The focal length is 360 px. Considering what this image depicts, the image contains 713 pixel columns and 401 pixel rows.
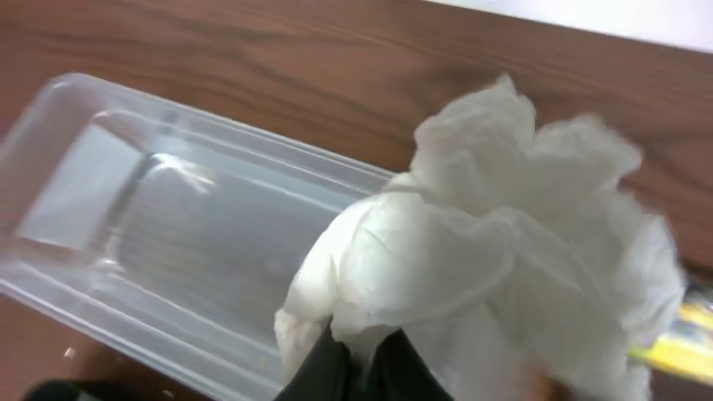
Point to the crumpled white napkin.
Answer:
[489,245]

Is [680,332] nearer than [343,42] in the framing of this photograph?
Yes

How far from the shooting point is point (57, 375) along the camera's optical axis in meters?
0.281

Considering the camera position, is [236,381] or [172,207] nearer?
[236,381]

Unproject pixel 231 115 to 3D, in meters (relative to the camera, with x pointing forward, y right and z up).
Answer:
(0.340, -0.121, 0.081)

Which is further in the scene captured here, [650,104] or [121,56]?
[121,56]

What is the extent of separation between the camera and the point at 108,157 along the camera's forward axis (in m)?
0.285

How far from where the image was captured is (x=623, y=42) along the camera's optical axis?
32.3 centimetres

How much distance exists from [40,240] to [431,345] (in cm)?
28.4

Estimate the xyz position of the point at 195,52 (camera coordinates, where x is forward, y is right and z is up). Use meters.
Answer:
(0.367, -0.167, 0.152)

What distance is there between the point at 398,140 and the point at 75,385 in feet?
0.971

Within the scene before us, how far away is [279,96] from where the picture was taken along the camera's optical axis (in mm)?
341

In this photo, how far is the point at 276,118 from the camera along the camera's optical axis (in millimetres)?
334

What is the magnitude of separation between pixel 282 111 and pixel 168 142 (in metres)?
0.103

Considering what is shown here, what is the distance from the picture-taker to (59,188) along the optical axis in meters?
0.255

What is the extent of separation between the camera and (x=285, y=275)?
0.282m

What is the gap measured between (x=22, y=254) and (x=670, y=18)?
1.689 feet

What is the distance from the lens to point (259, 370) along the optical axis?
265mm
